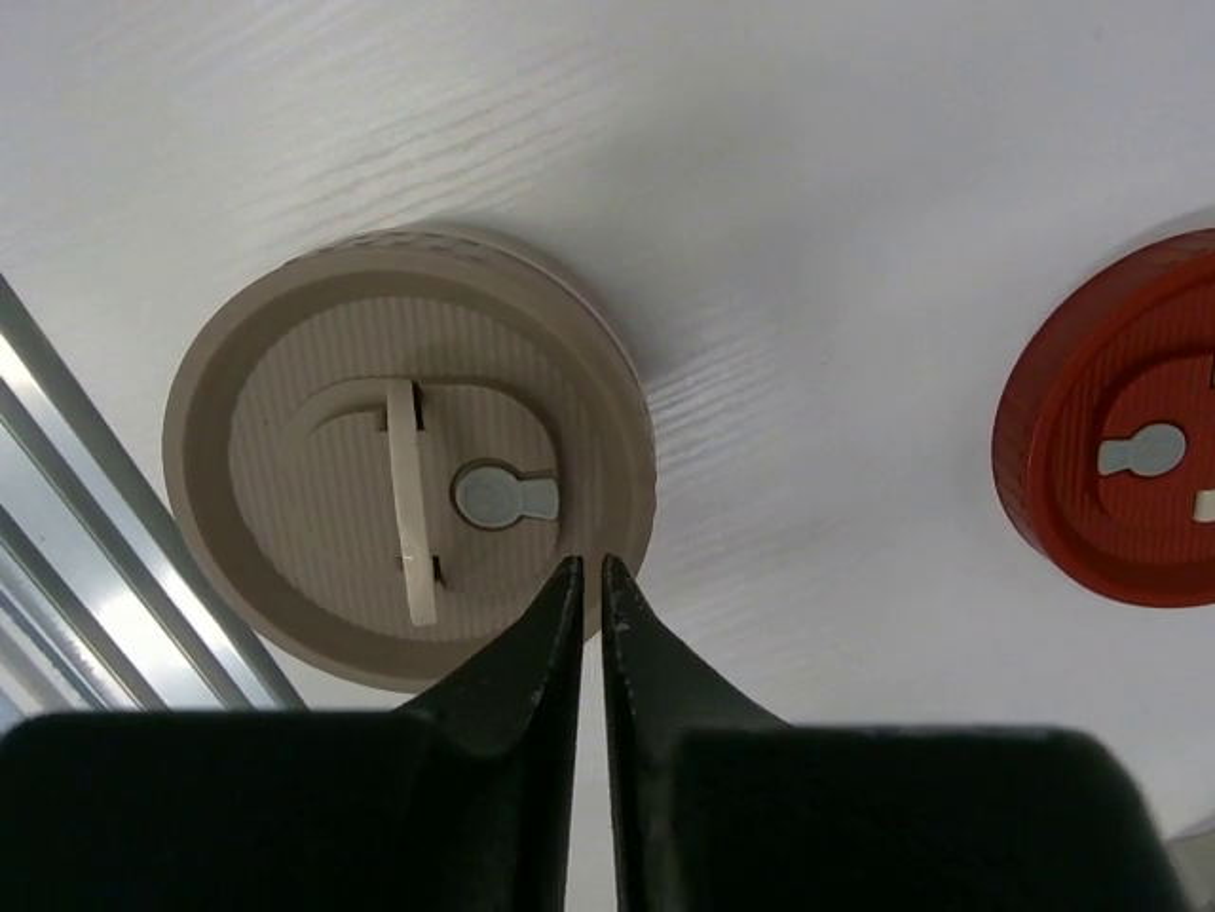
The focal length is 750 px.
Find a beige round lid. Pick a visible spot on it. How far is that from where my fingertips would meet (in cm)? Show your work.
Where the fingertips would meet: at (588, 563), depth ≈ 14.9 cm
Beige round lid: at (407, 422), depth ≈ 16.8 cm
Ahead = object depth - fingertip depth = 16.8 - 14.9 = 1.9 cm
Right of the fingertips ≈ -4.2 cm
Down from the fingertips ≈ -2.9 cm
Total distance = √(ahead² + right² + down²) = √(1.9² + (-4.2)² + (-2.9)²) = 5.4 cm
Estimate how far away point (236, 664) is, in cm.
27.0
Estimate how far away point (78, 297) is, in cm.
21.8
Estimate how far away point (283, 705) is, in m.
0.278
